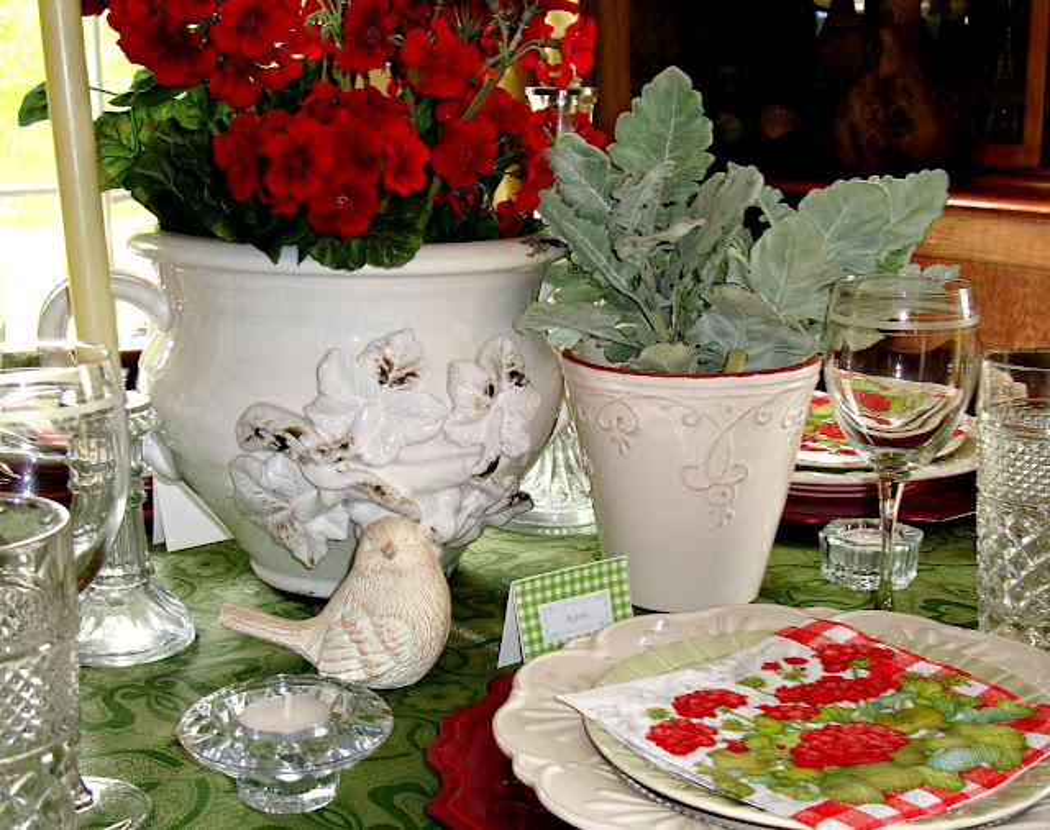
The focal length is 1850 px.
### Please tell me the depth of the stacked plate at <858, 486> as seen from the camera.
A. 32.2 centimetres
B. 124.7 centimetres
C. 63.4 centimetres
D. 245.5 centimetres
B

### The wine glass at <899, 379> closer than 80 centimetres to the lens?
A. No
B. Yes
A

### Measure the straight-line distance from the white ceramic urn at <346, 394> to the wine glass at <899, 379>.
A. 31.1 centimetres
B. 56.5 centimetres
A

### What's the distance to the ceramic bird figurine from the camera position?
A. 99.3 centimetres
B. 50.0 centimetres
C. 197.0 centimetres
A

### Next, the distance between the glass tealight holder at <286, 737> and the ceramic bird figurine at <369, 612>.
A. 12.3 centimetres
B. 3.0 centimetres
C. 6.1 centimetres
A

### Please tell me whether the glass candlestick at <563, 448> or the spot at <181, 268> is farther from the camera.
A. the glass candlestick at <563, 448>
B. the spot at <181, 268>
A

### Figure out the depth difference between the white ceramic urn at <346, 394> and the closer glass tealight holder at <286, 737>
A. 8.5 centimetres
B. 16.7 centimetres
B

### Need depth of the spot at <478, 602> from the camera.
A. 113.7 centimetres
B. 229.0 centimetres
A

